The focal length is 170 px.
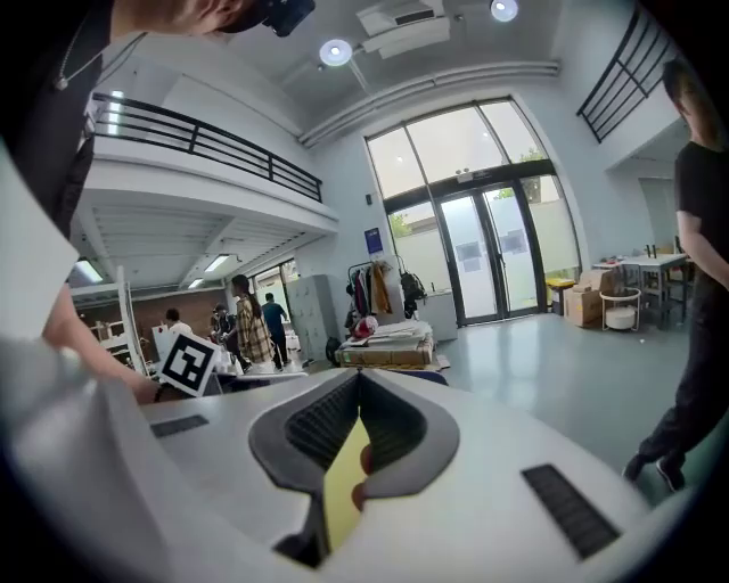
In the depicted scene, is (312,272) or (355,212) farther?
(312,272)

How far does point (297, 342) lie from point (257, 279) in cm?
271.5

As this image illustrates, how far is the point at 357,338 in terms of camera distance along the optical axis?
93.64 inches

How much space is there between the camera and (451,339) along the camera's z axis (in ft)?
8.299

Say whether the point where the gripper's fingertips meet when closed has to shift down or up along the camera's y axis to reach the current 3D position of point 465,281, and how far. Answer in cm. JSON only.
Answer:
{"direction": "up", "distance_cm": 15.4}

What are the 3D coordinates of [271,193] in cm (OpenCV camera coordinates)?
(-127.5, -130.8, 204.3)

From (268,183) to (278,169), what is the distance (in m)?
0.887

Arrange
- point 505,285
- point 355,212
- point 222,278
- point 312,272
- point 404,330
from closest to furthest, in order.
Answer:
point 404,330
point 505,285
point 355,212
point 312,272
point 222,278

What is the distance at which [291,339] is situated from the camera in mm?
4204

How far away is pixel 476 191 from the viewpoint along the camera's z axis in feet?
8.345

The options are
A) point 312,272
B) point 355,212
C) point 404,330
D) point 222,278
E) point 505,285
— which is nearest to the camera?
point 404,330

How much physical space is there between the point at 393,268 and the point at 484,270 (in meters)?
1.646

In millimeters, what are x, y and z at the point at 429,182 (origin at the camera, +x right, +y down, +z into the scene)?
(1253, -1988, 2858)

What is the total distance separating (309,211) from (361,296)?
1.749 meters

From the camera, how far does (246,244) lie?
11.135ft

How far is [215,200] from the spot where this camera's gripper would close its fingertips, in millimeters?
2354

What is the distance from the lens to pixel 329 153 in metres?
3.387

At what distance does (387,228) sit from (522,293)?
2.718m

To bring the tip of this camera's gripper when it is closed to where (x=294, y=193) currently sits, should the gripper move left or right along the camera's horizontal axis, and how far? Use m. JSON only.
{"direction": "left", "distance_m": 1.091}

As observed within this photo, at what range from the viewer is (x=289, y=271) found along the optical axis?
14.893ft

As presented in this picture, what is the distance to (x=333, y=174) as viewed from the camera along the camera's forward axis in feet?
11.161

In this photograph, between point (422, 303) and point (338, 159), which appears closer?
point (422, 303)

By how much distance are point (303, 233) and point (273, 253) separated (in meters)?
1.148

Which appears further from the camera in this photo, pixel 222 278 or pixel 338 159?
pixel 222 278

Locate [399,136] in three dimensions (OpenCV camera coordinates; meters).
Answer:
(0.762, -3.273, 2.973)

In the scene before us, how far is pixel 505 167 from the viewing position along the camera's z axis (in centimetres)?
220.9

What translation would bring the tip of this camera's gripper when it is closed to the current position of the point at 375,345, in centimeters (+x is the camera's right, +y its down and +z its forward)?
(15.3, 69.4, 203.1)
